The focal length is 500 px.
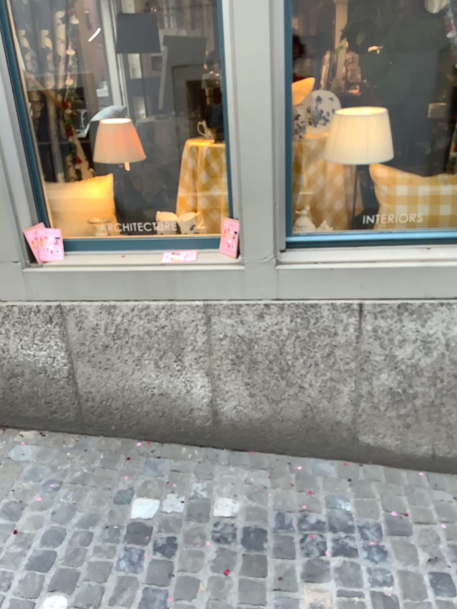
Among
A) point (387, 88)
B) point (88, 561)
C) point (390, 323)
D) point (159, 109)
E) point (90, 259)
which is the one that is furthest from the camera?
point (159, 109)

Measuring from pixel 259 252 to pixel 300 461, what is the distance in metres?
0.97

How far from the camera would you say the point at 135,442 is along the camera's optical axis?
7.54ft

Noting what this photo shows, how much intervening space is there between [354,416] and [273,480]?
1.46 feet

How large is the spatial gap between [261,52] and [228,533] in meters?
1.72

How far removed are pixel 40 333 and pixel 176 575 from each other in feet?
3.74

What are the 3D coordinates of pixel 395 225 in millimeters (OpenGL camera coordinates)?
(699, 300, -2076)

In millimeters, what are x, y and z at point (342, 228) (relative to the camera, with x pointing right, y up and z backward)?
(510, 308, -2203)

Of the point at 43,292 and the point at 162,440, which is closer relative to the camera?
the point at 43,292

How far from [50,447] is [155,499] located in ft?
1.93

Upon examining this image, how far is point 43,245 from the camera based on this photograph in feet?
6.78

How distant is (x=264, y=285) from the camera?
2.00 metres

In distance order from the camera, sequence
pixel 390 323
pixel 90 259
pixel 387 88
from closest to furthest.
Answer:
pixel 390 323 → pixel 90 259 → pixel 387 88

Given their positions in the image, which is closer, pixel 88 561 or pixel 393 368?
pixel 88 561

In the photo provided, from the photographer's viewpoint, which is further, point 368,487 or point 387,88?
point 387,88

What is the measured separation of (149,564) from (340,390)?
3.28ft

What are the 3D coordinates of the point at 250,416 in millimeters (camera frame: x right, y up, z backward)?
(100, -530, -2223)

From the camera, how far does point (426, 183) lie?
204 centimetres

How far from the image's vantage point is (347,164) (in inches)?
79.4

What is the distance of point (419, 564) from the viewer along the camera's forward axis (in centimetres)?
177

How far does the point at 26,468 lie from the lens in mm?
2125

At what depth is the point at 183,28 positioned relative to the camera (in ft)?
10.5

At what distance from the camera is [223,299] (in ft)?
6.70
